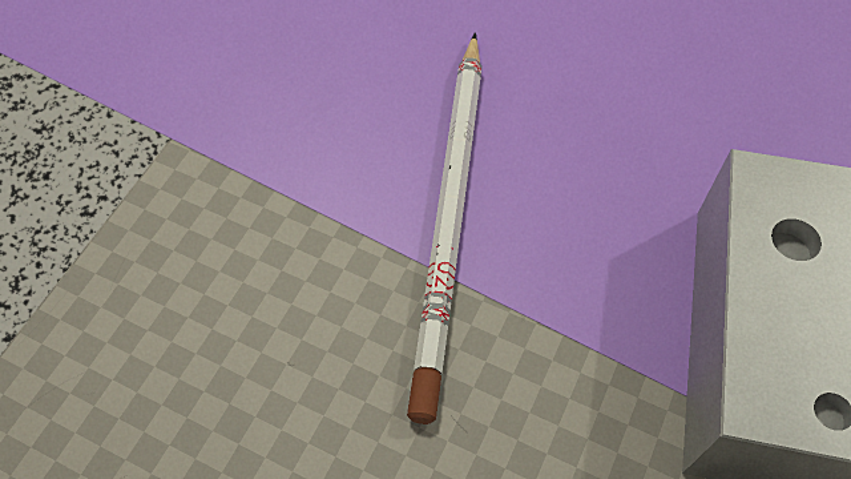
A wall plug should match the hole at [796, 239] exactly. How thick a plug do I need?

0.012 m.

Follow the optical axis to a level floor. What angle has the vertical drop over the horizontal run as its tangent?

60°.

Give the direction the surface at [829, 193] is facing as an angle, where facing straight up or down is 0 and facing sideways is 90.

0°.

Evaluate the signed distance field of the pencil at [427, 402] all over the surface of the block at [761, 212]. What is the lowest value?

0.066 m.

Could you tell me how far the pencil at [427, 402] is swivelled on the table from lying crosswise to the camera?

82°.

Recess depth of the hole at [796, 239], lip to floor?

0.007 m.

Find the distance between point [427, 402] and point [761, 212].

0.100 m.

